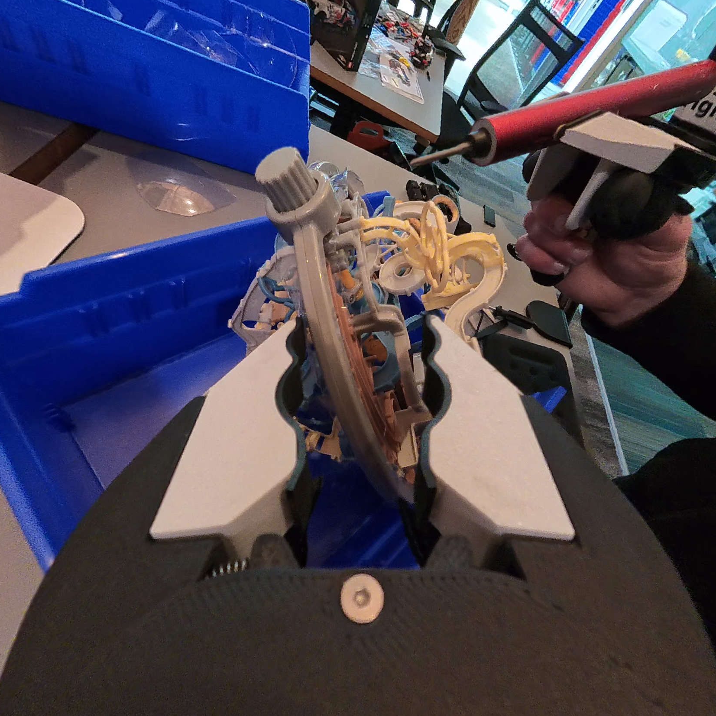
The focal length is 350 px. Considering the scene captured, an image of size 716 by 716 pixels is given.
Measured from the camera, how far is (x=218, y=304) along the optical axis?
250mm

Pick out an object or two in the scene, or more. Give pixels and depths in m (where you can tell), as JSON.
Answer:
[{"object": "round plastic maze model", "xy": [380, 301]}, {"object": "grey outer ring", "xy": [309, 265]}, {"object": "screwdriver", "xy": [588, 107], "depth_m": 0.169}, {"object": "ribbed knob", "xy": [284, 179], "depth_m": 0.122}, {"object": "blue bin", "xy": [84, 323], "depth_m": 0.191}]

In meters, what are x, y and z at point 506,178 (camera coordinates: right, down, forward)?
(1.282, -1.557, 2.990)

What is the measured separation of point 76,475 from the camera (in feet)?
0.593

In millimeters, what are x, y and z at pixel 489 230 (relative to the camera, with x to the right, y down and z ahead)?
(199, -194, 524)

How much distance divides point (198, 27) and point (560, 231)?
48.6cm

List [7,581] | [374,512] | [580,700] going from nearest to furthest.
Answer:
[580,700] < [7,581] < [374,512]

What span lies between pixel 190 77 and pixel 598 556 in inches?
16.18

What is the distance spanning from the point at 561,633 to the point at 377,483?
3.87 inches

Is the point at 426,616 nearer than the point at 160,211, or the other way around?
the point at 426,616

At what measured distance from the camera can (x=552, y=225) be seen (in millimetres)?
245

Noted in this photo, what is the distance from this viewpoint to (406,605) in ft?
0.159

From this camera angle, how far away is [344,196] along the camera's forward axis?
0.162 meters

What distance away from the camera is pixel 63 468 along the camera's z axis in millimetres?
171

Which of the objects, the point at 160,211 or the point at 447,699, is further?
the point at 160,211

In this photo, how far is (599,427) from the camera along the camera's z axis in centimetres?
188.5

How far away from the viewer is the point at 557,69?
172.8cm

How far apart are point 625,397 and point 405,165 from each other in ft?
6.273
